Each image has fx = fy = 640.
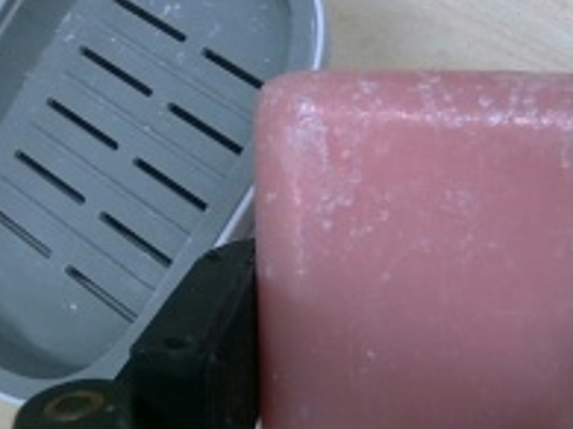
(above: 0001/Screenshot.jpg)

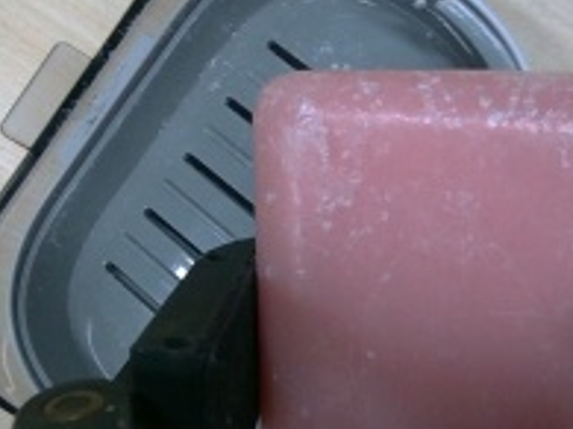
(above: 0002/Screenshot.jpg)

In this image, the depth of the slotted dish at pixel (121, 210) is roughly 15.9 centimeters.
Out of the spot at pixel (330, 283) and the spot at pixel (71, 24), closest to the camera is the spot at pixel (330, 283).
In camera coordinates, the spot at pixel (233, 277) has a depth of 8.6 centimeters.
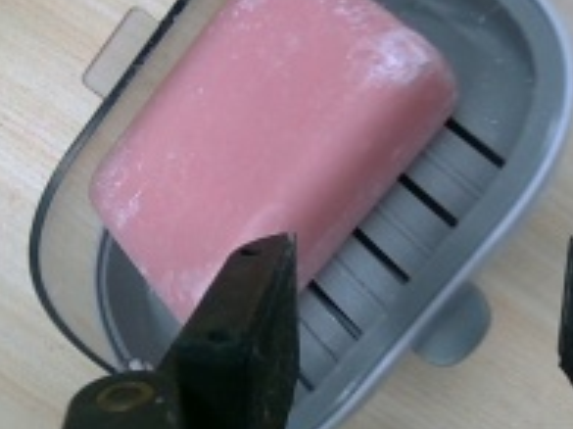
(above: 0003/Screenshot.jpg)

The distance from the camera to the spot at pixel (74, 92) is 20.3 centimeters.
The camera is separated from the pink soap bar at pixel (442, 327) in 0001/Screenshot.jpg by 7.6 centimeters.
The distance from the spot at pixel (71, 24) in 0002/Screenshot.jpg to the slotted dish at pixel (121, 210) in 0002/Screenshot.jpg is 5.8 centimeters.
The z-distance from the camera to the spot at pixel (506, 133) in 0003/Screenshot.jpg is 14.5 centimeters.
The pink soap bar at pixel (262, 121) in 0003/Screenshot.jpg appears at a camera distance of 13.6 centimeters.
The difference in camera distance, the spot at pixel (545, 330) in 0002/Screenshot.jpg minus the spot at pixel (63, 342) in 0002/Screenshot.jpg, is -8.6 centimeters.
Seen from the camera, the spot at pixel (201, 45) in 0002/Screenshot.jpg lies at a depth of 15.4 centimeters.
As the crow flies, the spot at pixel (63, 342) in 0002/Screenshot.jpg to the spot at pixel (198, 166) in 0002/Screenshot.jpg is 5.4 centimeters.
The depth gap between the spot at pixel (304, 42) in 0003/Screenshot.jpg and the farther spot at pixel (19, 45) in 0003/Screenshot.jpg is 7.1 centimeters.
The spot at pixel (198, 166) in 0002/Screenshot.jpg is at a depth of 15.8 centimeters.
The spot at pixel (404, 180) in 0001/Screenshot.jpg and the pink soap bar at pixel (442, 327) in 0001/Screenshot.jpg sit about 1.9 centimeters from each other.
